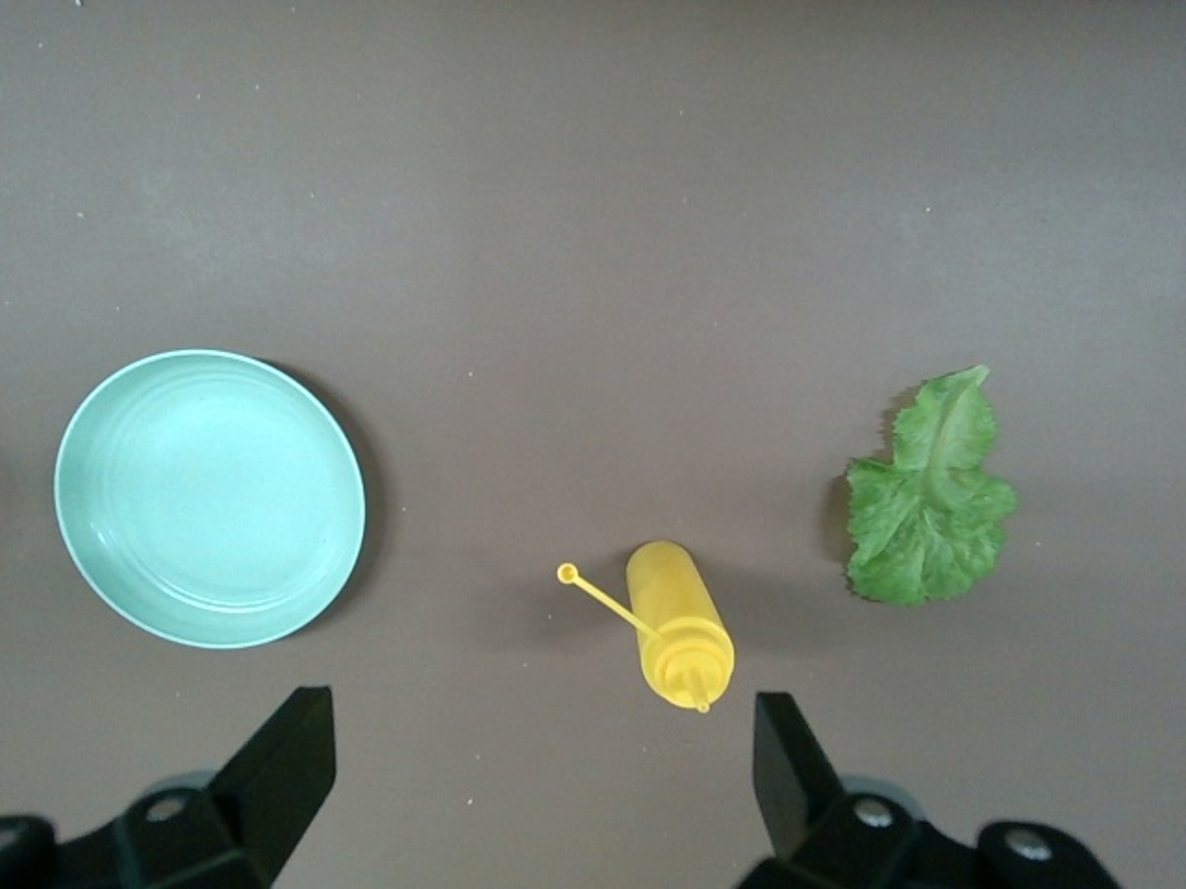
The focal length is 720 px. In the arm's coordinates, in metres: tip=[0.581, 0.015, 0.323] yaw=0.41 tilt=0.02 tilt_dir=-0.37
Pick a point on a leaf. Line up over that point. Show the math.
Leaf: at (929, 510)
Where the gripper would land: (571, 475)
Error right in the picture: about 0.240 m
Error up in the picture: about -0.025 m
Picture right, in the arm's axes = (cos(yaw), sin(yaw)) = (cos(0.41), sin(0.41)) = (0.917, 0.399)
Picture up, in the arm's axes = (-sin(yaw), cos(yaw)) = (-0.399, 0.917)
Move = error right * picture right + error up * picture up = 0.240 * (0.917, 0.399) + (-0.025) * (-0.399, 0.917) = (0.230, 0.073) m
New position = tip + move = (0.581, 0.015) + (0.230, 0.073) = (0.811, 0.088) m
Distance to move = sqrt(0.230^2 + 0.073^2) = 0.241 m
Already lined up (within 0.02 m)? 0.241 >= 0.02, so no
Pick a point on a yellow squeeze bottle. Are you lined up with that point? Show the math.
Yellow squeeze bottle: at (686, 647)
Where the gripper would land: (571, 475)
Error right in the picture: about 0.058 m
Error up in the picture: about -0.063 m
Picture right, in the arm's axes = (cos(yaw), sin(yaw)) = (cos(0.41), sin(0.41)) = (0.917, 0.399)
Picture up, in the arm's axes = (-sin(yaw), cos(yaw)) = (-0.399, 0.917)
Move = error right * picture right + error up * picture up = 0.058 * (0.917, 0.399) + (-0.063) * (-0.399, 0.917) = (0.078, -0.035) m
New position = tip + move = (0.581, 0.015) + (0.078, -0.035) = (0.659, -0.020) m
Distance to move = sqrt(0.078^2 + (-0.035)^2) = 0.085 m
Lined up (within 0.02 m)? 0.085 >= 0.02, so no
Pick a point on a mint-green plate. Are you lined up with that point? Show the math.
Mint-green plate: at (208, 480)
Where the gripper would land: (571, 475)
Error right in the picture: about -0.243 m
Error up in the picture: about 0.000 m
Picture right, in the arm's axes = (cos(yaw), sin(yaw)) = (cos(0.41), sin(0.41)) = (0.917, 0.399)
Picture up, in the arm's axes = (-sin(yaw), cos(yaw)) = (-0.399, 0.917)
Move = error right * picture right + error up * picture up = -0.243 * (0.917, 0.399) + 0.000 * (-0.399, 0.917) = (-0.223, -0.097) m
New position = tip + move = (0.581, 0.015) + (-0.223, -0.097) = (0.358, -0.082) m
Distance to move = sqrt((-0.223)^2 + (-0.097)^2) = 0.243 m
Lined up (within 0.02 m)? 0.243 >= 0.02, so no
